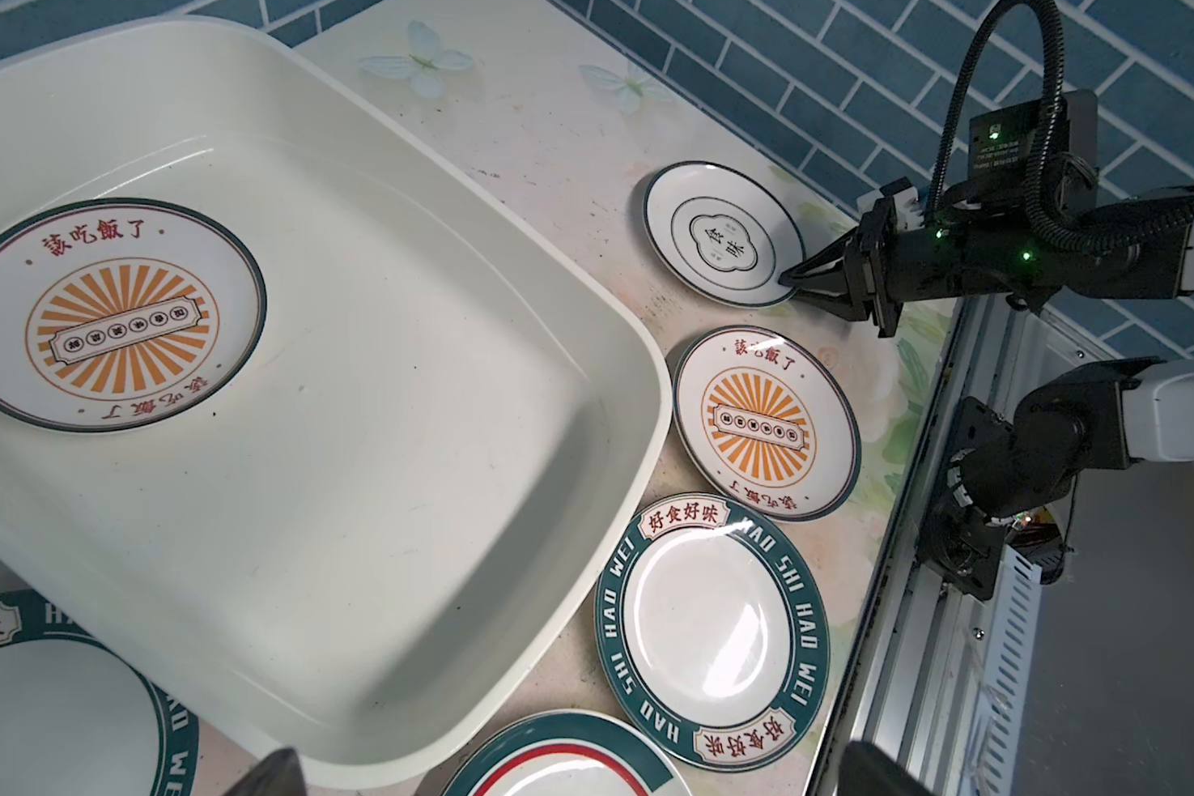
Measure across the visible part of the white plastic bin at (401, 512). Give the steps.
Real size: about 33.9 cm
Edge pixels: (33, 586), (398, 125)
Apparent size = sqrt((398 - 33)^2 + (586 - 125)^2) = 588 px
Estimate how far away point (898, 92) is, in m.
0.608
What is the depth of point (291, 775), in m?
0.085
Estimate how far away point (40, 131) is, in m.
0.362
